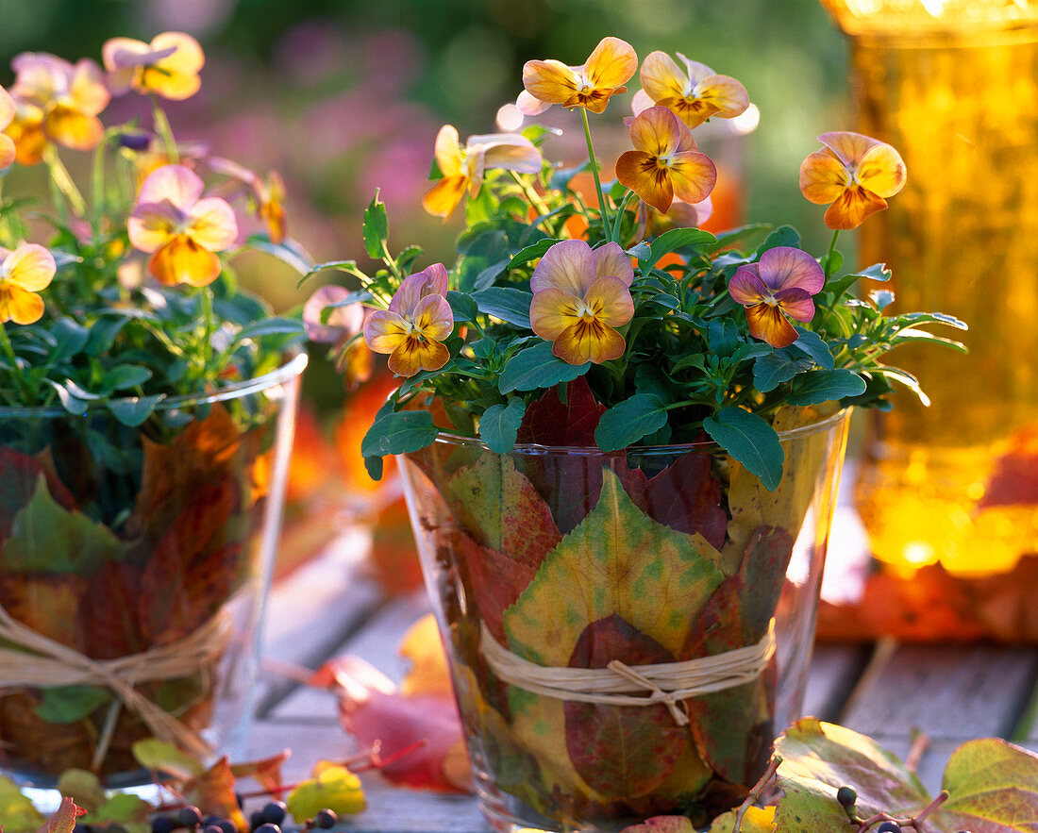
which is larger the red autumn leaf at (618, 728) or the glass rim at (641, 450)
Use a full sentence.
Answer: Judging true size, the larger of the red autumn leaf at (618, 728) and the glass rim at (641, 450) is the glass rim.
Quick one: depth of the red autumn leaf at (618, 728)? Use m. Use a full sentence.
Answer: The range from the camera to the red autumn leaf at (618, 728) is 0.485 meters.
To grasp the viola flower at (582, 300), what opening width is needed? Use m. Use a full sentence.
Answer: The breadth of the viola flower at (582, 300) is about 0.032 meters.
From where this photo was taken, how far away is the plant stem at (594, 174)? Use m. Use a full sentence.
Answer: Along the camera's viewing axis, the plant stem at (594, 174) is 0.466 meters out.
Compared to 0.02 meters, is the yellow viola flower at (180, 227) wider? (Y/N)
Answer: Y
